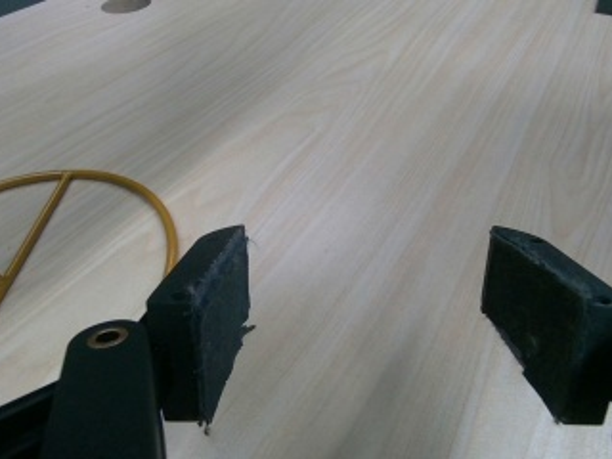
what is distance of the point at column 442, row 318 to the camera
Answer: Roughly 18.4cm from the viewpoint.
what is distance of the point at column 486, row 297 to the camera
Answer: 10.5cm.
How far does the point at column 381, row 389 sit from the point at column 486, row 297?
Answer: I get 7.8cm.
